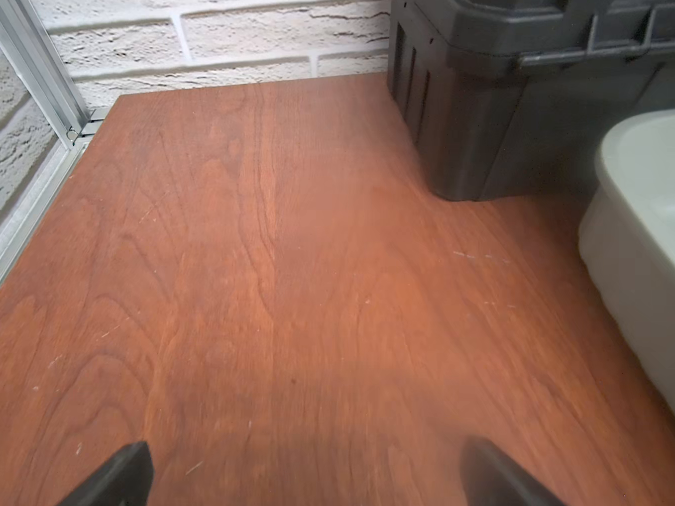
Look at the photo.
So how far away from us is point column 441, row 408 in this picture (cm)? 16.6 cm, roughly.
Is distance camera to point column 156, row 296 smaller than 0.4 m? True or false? true
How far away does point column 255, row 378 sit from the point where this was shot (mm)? The depth is 174 mm.
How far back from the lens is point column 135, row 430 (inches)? Depth: 6.2 in.
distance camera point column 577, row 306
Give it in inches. Roughly 7.9 in.
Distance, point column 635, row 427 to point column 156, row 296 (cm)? Somewhere around 26.2 cm.
